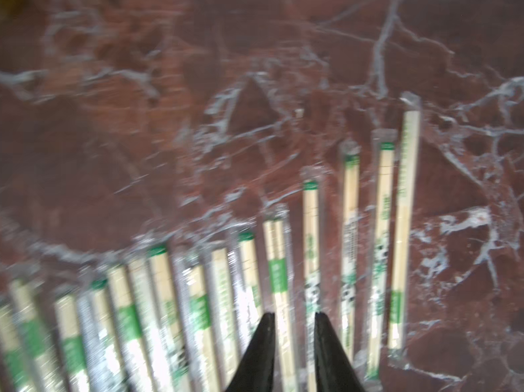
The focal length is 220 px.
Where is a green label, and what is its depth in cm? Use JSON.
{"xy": [277, 265], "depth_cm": 18.7}
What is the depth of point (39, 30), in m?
0.160
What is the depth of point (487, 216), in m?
0.209
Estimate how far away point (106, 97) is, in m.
0.168
